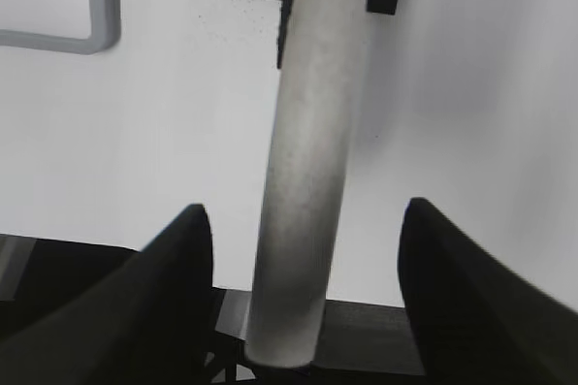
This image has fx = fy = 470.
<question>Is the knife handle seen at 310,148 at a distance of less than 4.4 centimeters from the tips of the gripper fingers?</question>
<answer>yes</answer>
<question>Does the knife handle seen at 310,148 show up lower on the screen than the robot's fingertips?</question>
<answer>no</answer>
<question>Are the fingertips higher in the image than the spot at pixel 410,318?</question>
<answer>yes</answer>
